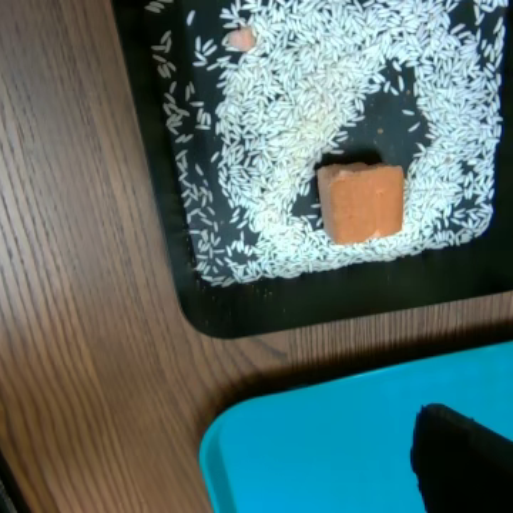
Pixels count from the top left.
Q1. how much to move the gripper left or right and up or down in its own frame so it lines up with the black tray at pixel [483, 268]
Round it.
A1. 16cm right; 5cm down

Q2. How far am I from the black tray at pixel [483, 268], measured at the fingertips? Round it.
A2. 24cm

